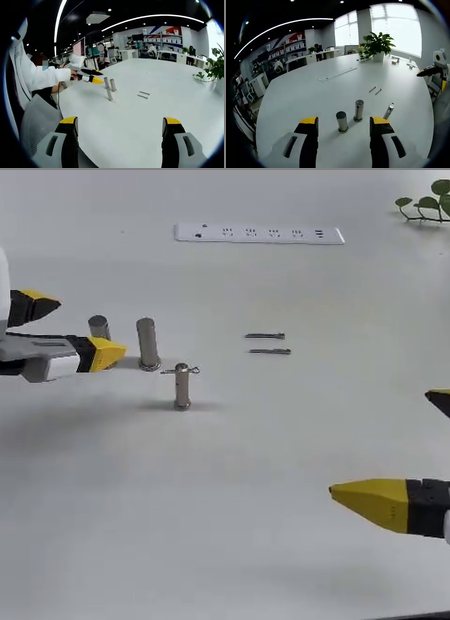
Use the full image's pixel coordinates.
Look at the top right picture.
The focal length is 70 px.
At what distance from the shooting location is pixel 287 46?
326.2 cm

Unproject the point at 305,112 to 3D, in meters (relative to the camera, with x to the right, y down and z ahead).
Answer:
(-0.125, 0.093, 0.215)

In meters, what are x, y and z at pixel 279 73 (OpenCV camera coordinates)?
(-3.272, -0.645, 2.761)

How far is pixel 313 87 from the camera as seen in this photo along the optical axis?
35.3 centimetres

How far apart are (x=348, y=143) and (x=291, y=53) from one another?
17.529ft

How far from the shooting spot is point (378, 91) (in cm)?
28.5

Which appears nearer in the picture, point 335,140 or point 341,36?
point 335,140

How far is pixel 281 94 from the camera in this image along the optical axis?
1.006 feet

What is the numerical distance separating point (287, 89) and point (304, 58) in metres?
2.835

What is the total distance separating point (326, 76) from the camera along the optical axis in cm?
46.7

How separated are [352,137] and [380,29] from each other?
2.850 metres

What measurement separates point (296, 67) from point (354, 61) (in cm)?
373.8

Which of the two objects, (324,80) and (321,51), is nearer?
(324,80)

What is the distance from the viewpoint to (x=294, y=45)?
3.555 meters

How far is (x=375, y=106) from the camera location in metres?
0.222

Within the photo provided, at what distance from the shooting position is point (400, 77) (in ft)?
1.272

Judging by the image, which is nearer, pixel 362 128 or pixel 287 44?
pixel 362 128

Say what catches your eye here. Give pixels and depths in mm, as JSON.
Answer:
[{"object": "metal pin", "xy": [342, 121], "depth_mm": 131}, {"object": "large white table", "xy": [313, 94], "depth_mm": 302}]
